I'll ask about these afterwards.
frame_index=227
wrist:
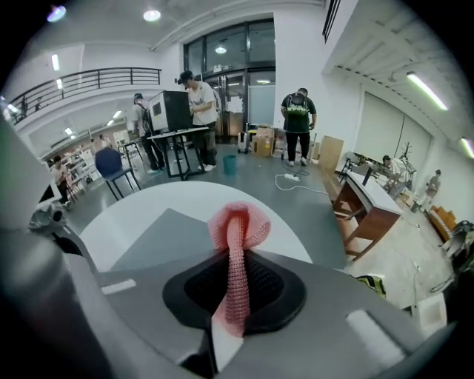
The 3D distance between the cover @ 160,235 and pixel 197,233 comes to 7cm.
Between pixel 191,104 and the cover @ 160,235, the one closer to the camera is the cover @ 160,235.
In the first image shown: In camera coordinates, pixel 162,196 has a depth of 27cm.
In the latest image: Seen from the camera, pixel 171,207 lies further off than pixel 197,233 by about 7cm.
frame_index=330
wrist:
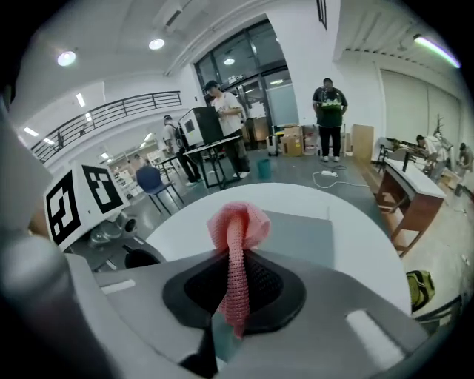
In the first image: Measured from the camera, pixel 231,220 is 11cm away.
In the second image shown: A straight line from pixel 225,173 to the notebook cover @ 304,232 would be 250cm long.
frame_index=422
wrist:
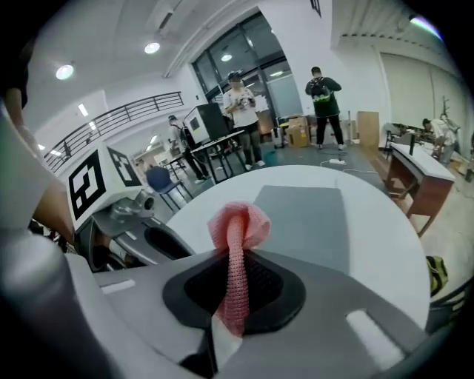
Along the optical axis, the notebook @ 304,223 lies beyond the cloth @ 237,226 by 5cm.
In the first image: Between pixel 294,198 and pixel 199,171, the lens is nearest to pixel 294,198.
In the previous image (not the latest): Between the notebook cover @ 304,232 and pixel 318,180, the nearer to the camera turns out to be the notebook cover @ 304,232.
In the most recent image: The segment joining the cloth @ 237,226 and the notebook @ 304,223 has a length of 11cm.
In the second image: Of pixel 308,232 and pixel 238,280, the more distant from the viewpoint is pixel 308,232.
